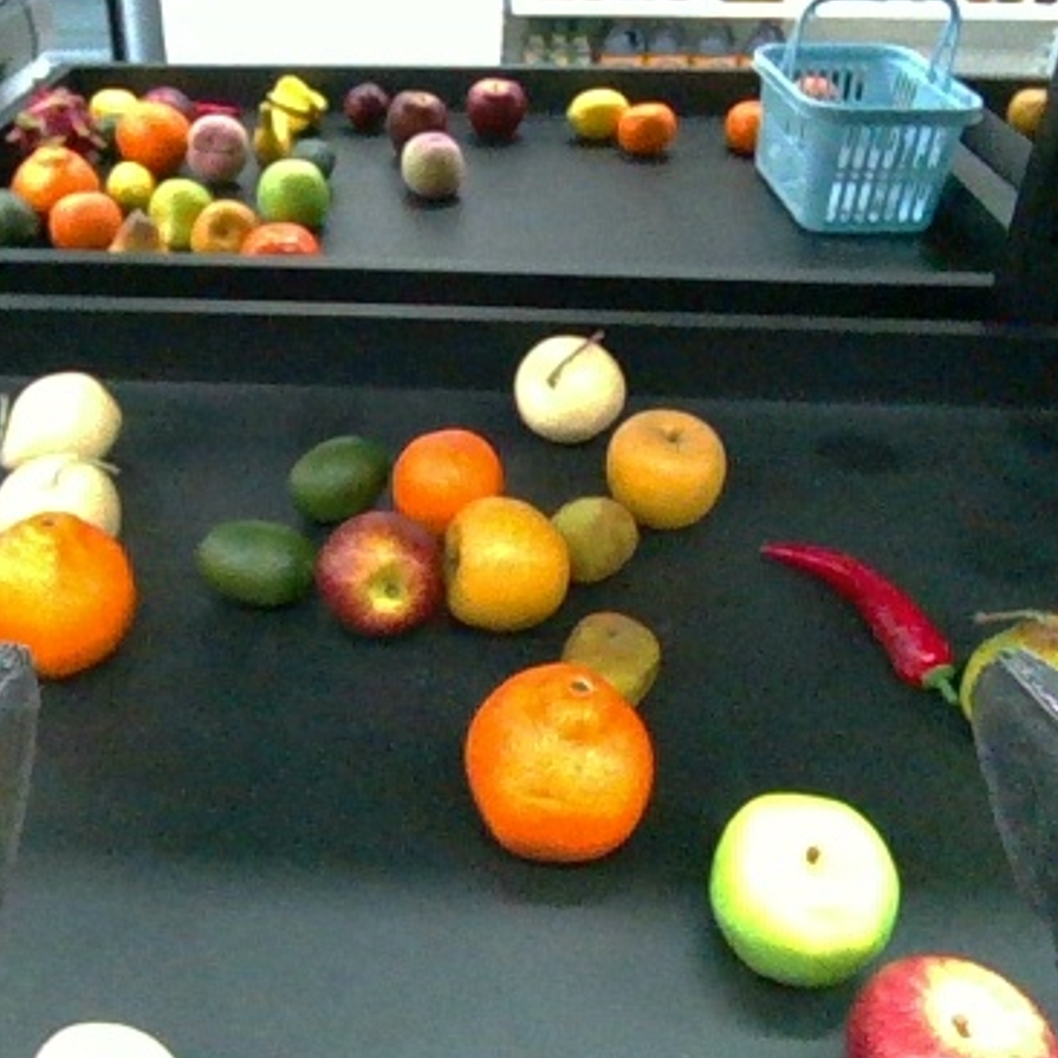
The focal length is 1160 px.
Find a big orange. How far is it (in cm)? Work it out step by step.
Position in the image: (556, 758)
Edges: (559, 663), (559, 862)
Size in the image = 862 − 663 = 199 px
Actual size ≈ 9.8 cm
Depth = focal length × actual size ÷ size in the image = 1160 × 9.8 ÷ 199 = 57.1 cm
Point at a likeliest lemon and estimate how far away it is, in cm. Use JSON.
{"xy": [596, 114], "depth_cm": 181.6}
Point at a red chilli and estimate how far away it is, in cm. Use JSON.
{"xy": [868, 605], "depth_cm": 76.1}
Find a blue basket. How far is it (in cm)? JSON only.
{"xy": [868, 131], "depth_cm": 138.2}
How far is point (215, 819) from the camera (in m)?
0.622
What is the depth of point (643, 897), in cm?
58.3
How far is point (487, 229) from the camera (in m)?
1.459
